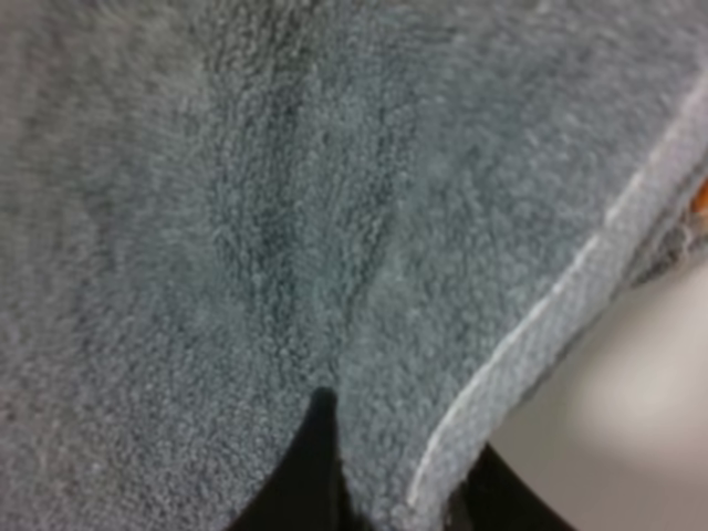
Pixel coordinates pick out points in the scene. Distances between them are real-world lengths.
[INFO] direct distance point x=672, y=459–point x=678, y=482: 0.6 centimetres
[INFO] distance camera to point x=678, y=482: 14.5 centimetres
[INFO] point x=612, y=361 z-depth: 14.0 centimetres
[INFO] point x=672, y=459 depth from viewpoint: 14.4 centimetres
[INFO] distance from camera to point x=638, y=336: 13.9 centimetres
